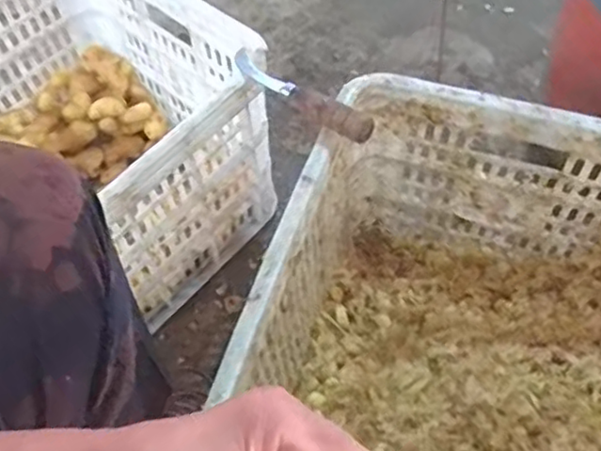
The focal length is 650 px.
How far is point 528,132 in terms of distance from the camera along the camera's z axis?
2.025 feet

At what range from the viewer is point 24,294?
0.346m

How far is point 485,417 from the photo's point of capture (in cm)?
62.6

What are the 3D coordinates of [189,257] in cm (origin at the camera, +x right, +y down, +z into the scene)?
(-13.5, 3.9, 79.0)

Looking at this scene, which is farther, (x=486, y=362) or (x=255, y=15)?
(x=255, y=15)

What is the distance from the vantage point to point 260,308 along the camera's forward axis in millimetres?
516

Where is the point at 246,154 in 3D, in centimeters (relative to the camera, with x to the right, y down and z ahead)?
(-6.1, -8.1, 74.3)

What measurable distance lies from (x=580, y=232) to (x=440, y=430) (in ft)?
0.873

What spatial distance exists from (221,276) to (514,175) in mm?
387

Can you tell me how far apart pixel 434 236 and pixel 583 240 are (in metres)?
0.172

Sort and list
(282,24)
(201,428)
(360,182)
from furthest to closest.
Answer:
(282,24) > (360,182) > (201,428)

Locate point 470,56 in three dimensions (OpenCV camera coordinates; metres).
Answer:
(0.266, -0.264, 1.010)

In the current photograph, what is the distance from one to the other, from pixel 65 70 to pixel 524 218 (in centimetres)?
62.9

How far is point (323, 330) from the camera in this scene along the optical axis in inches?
29.44

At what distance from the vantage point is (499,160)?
26.23 inches

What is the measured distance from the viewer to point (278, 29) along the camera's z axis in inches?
41.73

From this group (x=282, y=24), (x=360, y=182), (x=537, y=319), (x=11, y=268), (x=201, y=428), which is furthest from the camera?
(x=282, y=24)

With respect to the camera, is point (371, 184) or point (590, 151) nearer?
point (590, 151)

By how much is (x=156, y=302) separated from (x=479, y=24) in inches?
26.29

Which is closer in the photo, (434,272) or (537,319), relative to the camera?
(537,319)

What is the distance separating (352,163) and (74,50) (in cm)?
44.2

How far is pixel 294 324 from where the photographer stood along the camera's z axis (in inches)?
25.61

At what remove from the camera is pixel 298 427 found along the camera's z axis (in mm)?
294
